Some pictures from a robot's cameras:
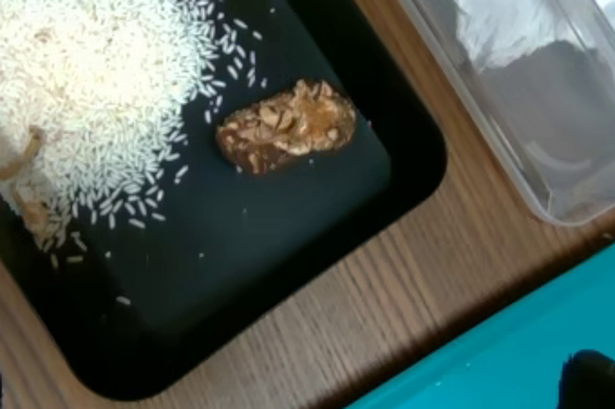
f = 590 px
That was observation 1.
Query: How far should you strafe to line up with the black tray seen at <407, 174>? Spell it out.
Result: right six centimetres
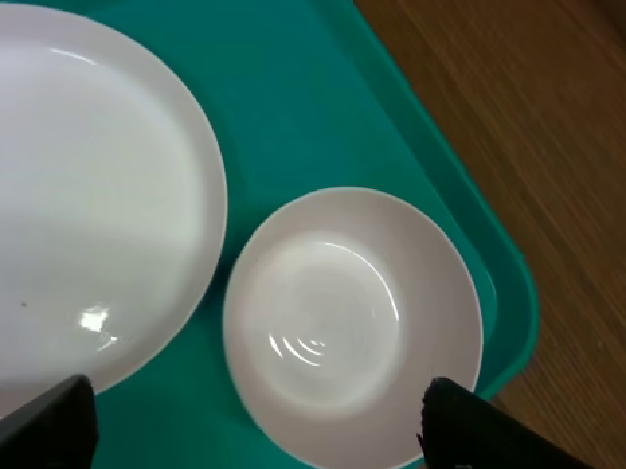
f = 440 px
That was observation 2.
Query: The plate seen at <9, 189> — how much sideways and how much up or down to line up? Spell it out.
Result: left twelve centimetres, then up one centimetre
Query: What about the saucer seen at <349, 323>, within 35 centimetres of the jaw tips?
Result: yes
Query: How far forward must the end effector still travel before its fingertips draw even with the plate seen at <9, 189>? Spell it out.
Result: thirteen centimetres
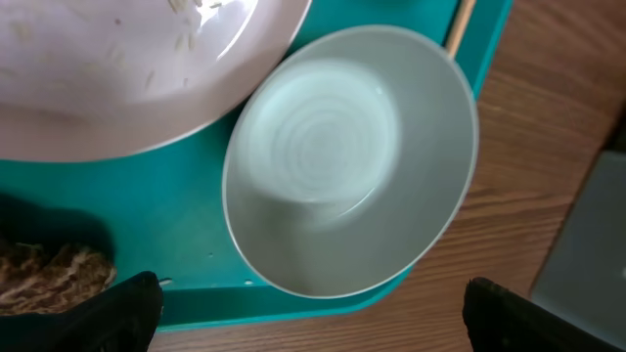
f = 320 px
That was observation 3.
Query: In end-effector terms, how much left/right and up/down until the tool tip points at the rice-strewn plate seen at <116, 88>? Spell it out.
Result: left eight centimetres, then up five centimetres
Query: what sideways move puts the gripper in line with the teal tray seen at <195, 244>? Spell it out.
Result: left six centimetres
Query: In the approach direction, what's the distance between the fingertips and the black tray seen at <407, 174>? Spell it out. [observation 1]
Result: nineteen centimetres
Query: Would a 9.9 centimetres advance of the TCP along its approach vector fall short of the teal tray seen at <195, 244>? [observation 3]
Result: no
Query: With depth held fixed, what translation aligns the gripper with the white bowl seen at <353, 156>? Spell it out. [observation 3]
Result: right two centimetres, then up zero centimetres
